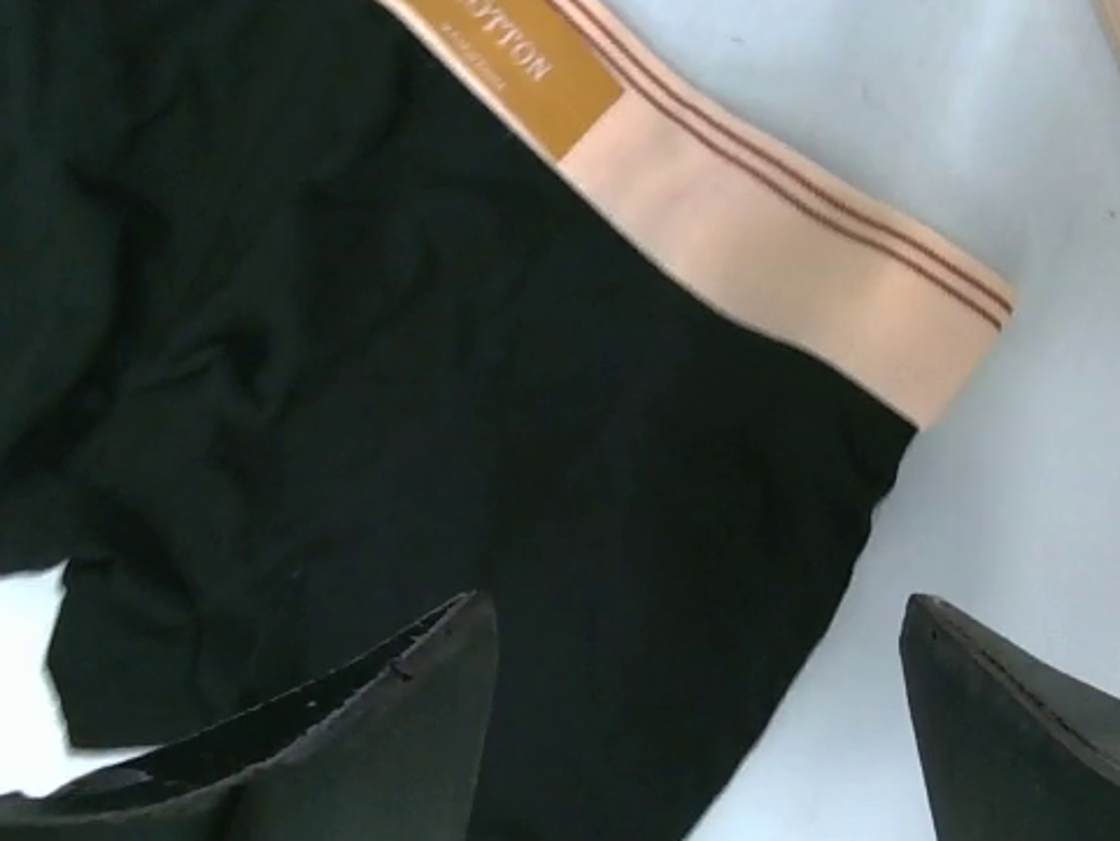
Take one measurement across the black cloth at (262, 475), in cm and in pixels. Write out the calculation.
Actual size ≈ 20.0 cm
Edge pixels: (79, 745), (501, 128)
Size in the image = sqrt((501 - 79)^2 + (745 - 128)^2) = 748 px
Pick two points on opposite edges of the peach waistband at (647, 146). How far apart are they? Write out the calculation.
Actual size ≈ 3.5 cm
Edge pixels: (601, 211), (691, 86)
Size in the image = sqrt((691 - 601)^2 + (211 - 86)^2) = 154 px
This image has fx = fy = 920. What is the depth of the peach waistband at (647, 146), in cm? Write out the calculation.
Distance from the camera = focal length * actual size / size in the image = 920 * 3.5 / 154 = 20.9 cm
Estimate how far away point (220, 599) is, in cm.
24.7
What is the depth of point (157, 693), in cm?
24.7
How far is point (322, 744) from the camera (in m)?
0.087
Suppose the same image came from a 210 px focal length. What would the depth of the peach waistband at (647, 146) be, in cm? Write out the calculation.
Distance from the camera = focal length * actual size / size in the image = 210 * 3.5 / 154 = 4.8 cm
